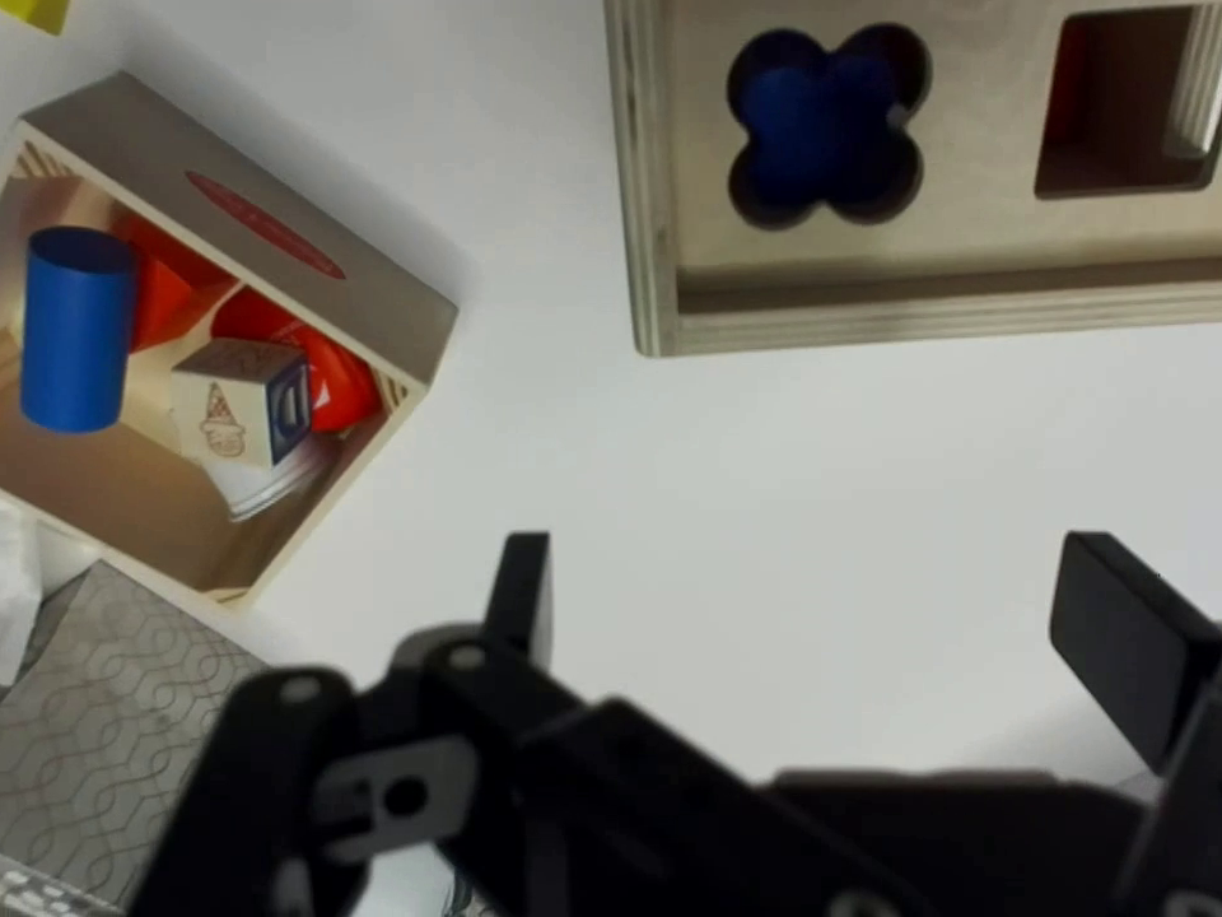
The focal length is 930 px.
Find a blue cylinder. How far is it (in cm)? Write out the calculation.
Pixel: (75, 344)
Edges: (71, 434), (84, 228)
Span in pixels = √((84 − 71)² + (434 − 228)²) = 206 px
Real span ≈ 6.5 cm
Depth = focal length × real span / span in pixels = 930 × 6.5 / 206 = 29.3 cm
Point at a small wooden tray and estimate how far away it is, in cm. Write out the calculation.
Pixel: (313, 229)
Edges: (64, 530), (269, 174)
Span in pixels = √((269 − 64)² + (530 − 174)²) = 411 px
Real span ≈ 14.2 cm
Depth = focal length × real span / span in pixels = 930 × 14.2 / 411 = 32.1 cm
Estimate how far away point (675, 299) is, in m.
0.196
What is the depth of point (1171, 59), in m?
0.195
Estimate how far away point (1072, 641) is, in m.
0.153
